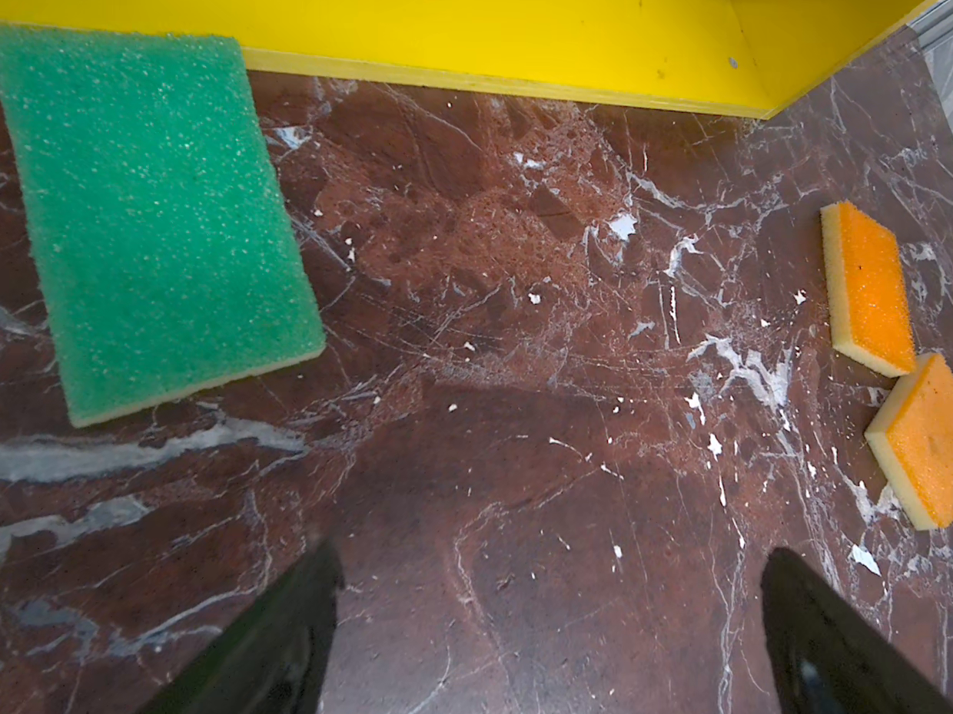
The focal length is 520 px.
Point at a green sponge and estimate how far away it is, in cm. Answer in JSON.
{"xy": [178, 298], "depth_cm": 16.1}
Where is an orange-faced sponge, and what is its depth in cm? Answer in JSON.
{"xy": [865, 295], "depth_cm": 37.8}
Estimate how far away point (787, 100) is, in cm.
40.1
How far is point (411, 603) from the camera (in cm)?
18.6
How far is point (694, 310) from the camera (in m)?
0.308
